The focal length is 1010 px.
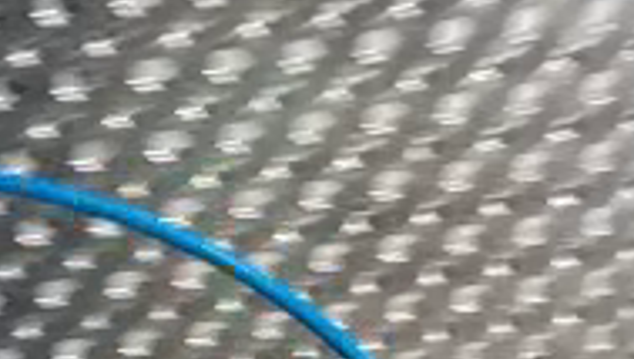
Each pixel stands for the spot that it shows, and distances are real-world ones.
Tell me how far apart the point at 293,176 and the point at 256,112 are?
0.02 meters

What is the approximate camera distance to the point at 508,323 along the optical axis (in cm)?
30.7

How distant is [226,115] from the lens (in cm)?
28.3

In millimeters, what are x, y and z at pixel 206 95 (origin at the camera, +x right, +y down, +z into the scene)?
(-30, -22, 281)

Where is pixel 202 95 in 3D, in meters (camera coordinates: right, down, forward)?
(-0.031, -0.022, 0.281)

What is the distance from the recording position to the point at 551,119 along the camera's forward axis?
11.07 inches

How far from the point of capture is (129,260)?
11.82 inches

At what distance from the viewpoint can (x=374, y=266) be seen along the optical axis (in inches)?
11.78

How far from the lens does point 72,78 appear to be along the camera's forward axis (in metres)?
0.28

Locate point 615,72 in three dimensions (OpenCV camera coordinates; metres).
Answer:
(0.082, -0.030, 0.275)

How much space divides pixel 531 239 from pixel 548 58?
0.05m

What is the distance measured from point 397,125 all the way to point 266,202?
0.04 metres

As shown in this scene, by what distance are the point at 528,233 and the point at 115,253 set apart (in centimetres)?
12.1

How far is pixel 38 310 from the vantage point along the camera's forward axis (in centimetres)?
30.7

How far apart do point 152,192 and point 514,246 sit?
0.11m

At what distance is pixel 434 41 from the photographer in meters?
0.27

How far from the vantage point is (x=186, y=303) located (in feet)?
1.00

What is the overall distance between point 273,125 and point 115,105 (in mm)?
42
